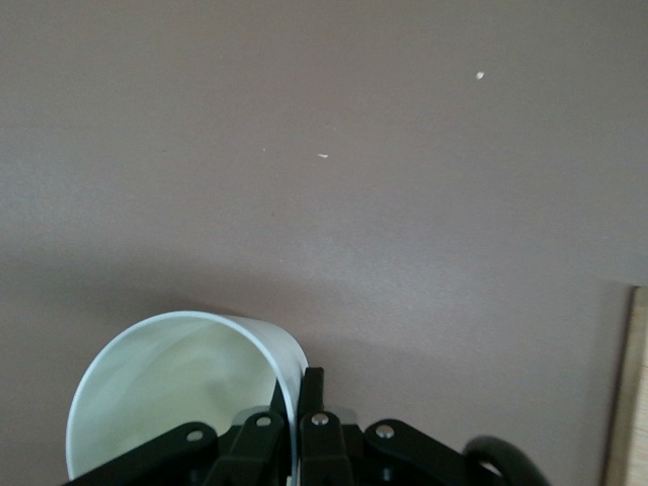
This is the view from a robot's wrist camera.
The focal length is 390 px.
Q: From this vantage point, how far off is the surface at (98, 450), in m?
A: about 0.138 meters
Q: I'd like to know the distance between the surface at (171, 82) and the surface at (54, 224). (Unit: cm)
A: about 11.5 centimeters
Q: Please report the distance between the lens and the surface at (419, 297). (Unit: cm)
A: about 24.9 centimeters
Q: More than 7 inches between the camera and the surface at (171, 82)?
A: yep
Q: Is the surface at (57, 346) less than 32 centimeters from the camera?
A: yep
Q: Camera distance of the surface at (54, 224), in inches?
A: about 9.4 inches
